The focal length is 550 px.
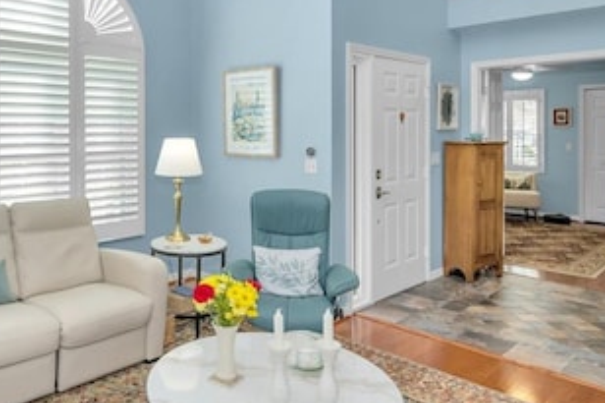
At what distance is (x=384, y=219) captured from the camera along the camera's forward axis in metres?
4.80

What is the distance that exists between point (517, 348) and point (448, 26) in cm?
311

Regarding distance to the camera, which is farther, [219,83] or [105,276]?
[219,83]

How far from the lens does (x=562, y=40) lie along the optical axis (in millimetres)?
5576

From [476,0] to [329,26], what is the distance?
2198mm

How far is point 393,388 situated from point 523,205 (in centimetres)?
761

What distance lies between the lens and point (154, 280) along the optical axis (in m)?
3.25

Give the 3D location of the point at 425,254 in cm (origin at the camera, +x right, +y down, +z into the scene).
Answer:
(105, 45, 545)

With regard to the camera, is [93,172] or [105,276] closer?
[105,276]

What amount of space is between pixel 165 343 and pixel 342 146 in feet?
6.24

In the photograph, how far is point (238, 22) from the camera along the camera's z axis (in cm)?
442

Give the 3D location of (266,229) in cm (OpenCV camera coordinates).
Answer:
(-27, 17, 375)

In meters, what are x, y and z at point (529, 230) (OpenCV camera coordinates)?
(3.04, 0.35, 8.63)

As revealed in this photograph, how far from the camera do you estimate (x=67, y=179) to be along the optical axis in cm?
389

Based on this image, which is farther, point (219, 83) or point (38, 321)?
point (219, 83)

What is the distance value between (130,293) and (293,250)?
107 centimetres

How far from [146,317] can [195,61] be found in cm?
248

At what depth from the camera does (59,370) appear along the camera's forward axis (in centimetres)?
283

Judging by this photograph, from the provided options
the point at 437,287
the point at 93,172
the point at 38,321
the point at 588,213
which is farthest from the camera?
the point at 588,213

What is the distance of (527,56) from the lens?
5.68m

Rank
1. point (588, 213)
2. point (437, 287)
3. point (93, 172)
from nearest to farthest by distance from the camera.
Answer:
point (93, 172) → point (437, 287) → point (588, 213)

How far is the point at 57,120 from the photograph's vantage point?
3777 mm

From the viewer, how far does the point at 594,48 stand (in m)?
5.45
